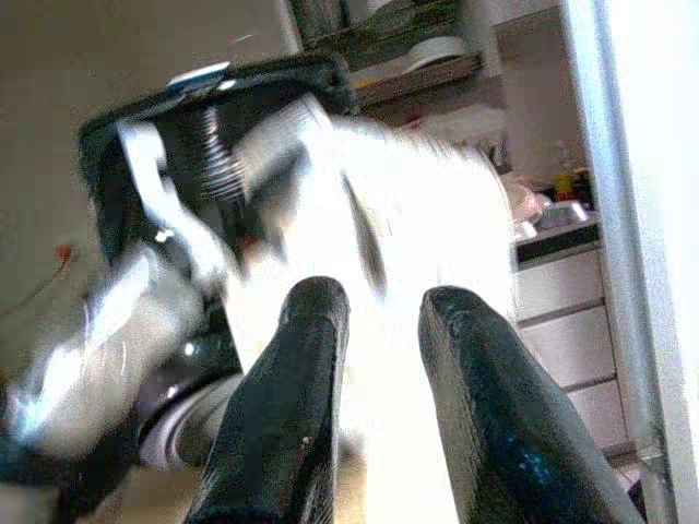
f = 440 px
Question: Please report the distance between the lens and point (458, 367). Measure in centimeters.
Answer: Its depth is about 7 cm.

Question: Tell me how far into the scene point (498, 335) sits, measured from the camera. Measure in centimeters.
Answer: Roughly 7 cm from the viewpoint.

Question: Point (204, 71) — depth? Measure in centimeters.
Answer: Point (204, 71) sits about 78 cm away.

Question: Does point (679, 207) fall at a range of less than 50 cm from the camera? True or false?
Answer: True.

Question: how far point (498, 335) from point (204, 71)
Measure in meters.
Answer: Somewhere around 0.83 m.

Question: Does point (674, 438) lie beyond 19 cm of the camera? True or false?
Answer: True.

